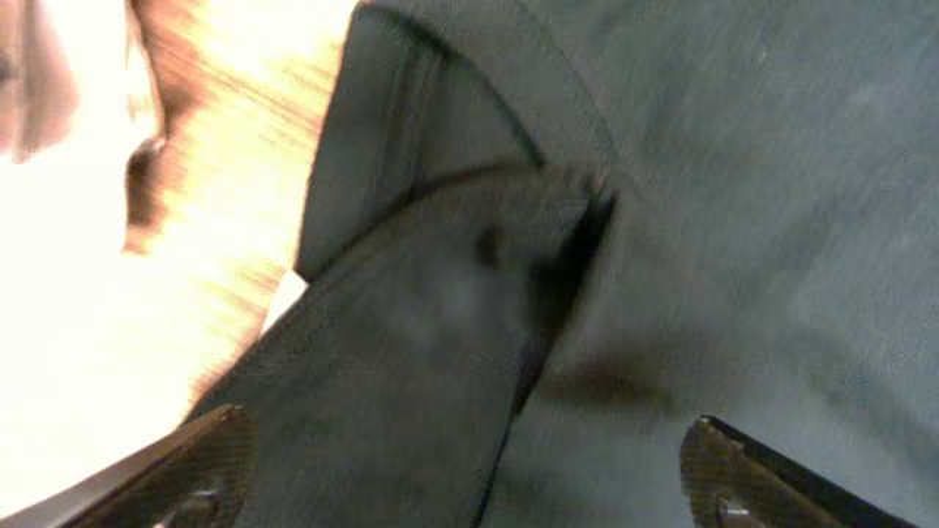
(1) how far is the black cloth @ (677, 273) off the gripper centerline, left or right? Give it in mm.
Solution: Right: 61 mm.
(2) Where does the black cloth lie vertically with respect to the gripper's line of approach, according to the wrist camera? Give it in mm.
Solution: Up: 8 mm.
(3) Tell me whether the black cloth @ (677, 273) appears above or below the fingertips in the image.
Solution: Above.
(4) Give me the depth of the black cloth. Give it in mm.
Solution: 140 mm.
